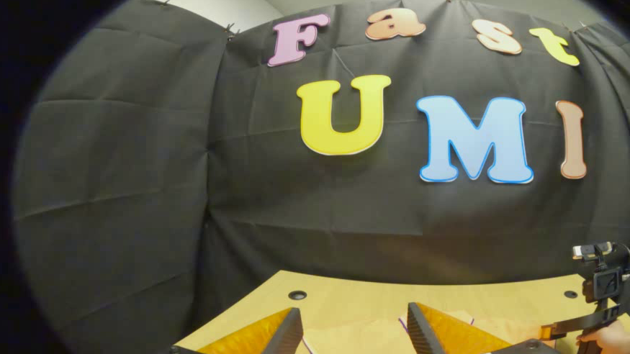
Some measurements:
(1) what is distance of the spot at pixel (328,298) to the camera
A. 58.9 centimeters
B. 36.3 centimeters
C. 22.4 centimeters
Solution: A
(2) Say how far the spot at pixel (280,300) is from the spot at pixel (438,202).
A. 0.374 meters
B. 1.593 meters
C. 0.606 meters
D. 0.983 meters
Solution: C
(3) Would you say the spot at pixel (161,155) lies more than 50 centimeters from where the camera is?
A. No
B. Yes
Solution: B
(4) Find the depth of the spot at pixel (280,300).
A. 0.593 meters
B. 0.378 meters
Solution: A
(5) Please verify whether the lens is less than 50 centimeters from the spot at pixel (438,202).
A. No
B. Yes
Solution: A
